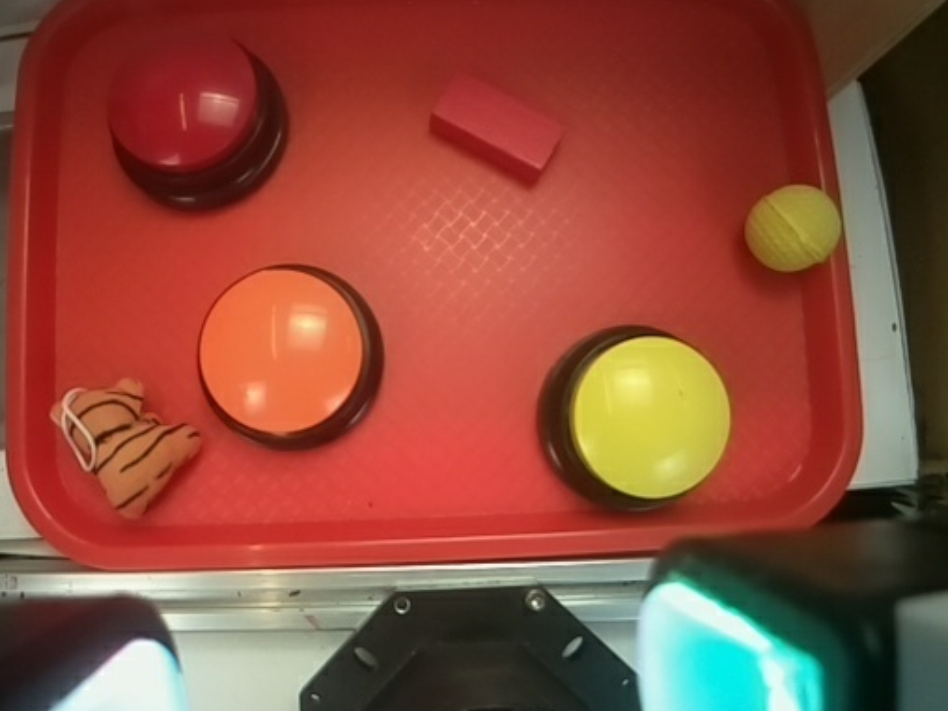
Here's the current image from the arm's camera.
**So how long's the block seen at (495, 125) in centimetres? Write numbers in words.**
Six centimetres.

**The block seen at (495, 125) — depth in centimetres? Write numbers in words.**
Twenty-nine centimetres.

**How broad is the block seen at (495, 125) in centimetres? Write numbers in words.**
Three centimetres.

